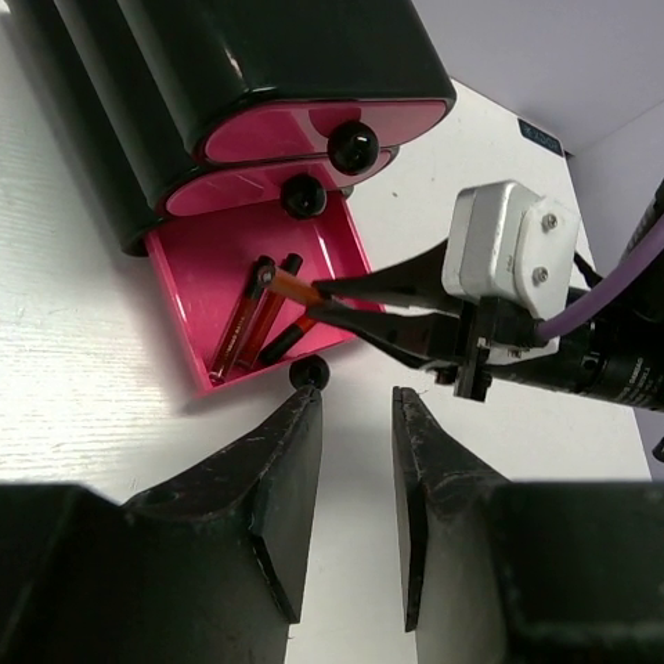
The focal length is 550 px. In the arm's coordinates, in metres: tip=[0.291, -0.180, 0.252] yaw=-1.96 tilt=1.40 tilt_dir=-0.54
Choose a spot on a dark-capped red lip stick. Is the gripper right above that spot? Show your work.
Dark-capped red lip stick: at (245, 307)
Going straight down, the gripper lands at: (107, 504)
Offset right in the image ≈ 0.059 m
Offset up in the image ≈ 0.143 m
Image right, in the arm's axes = (cos(yaw), sin(yaw)) = (cos(-1.96), sin(-1.96)) = (-0.379, -0.925)
Image up, in the arm's axes = (-sin(yaw), cos(yaw)) = (0.925, -0.379)
Move = offset right × image right + offset up × image up = 0.059 × (-0.379, -0.925) + 0.143 × (0.925, -0.379) = (0.110, -0.109) m
Target = tip + move = (0.291, -0.180) + (0.110, -0.109) = (0.401, -0.289) m
Distance to move = √(0.110² + (-0.109)²) = 0.155 m
Lined up (within 0.02 m)? 0.155 ≥ 0.02, so no
